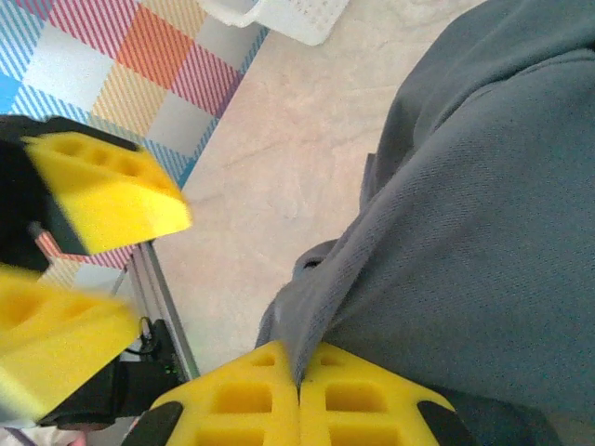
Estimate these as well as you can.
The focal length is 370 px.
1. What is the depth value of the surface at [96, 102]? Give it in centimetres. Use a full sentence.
The z-distance from the camera to the surface at [96, 102] is 54.3 centimetres.
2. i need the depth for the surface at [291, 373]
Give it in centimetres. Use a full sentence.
The camera is separated from the surface at [291, 373] by 7.4 centimetres.
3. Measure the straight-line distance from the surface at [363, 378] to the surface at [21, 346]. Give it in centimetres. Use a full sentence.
Measured in 3D, the distance from the surface at [363, 378] to the surface at [21, 346] is 8.2 centimetres.
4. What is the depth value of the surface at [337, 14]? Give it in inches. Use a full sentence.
From the lens, the surface at [337, 14] is about 16.5 inches away.
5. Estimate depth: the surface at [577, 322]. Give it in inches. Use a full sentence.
The estimated depth of the surface at [577, 322] from the camera is 3.6 inches.
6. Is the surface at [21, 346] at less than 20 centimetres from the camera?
Yes.
